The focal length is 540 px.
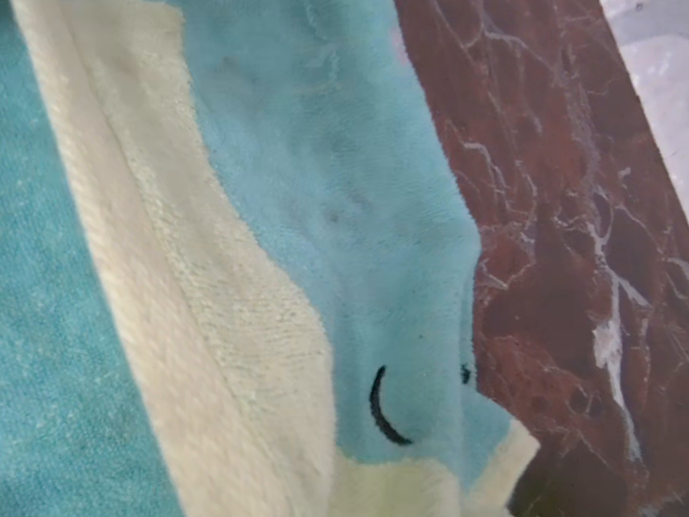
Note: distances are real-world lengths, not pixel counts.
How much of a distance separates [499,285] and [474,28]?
0.379ft

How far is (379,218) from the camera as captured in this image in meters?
0.213

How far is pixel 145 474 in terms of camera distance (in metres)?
0.157

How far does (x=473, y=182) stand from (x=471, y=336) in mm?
67

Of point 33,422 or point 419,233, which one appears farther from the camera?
point 419,233

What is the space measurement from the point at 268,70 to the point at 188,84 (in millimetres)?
32

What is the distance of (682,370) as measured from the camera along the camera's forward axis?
1.029ft

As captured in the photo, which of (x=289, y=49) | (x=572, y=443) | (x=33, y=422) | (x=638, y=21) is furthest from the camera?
(x=638, y=21)

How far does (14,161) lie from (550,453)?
239 millimetres

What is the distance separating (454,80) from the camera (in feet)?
0.862

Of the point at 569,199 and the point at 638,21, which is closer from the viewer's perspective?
the point at 569,199

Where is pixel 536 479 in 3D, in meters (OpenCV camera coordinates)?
(0.081, 0.090, 0.244)

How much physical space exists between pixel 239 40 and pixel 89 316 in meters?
0.106

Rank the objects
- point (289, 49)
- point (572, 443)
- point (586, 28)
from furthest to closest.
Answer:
point (586, 28), point (572, 443), point (289, 49)

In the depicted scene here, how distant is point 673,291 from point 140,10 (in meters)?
0.298

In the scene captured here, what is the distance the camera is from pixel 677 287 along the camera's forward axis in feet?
1.062

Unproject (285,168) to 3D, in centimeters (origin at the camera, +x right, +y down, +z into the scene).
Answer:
(-2.3, -3.0, 19.9)

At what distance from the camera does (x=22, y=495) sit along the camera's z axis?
0.453ft

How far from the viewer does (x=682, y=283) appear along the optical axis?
328 mm

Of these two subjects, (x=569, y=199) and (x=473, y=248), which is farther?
(x=569, y=199)

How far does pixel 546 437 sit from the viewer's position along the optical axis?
0.826 ft

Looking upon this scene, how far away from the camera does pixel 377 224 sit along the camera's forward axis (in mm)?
212

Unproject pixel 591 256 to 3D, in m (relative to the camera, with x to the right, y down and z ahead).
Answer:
(0.120, 0.000, 0.291)
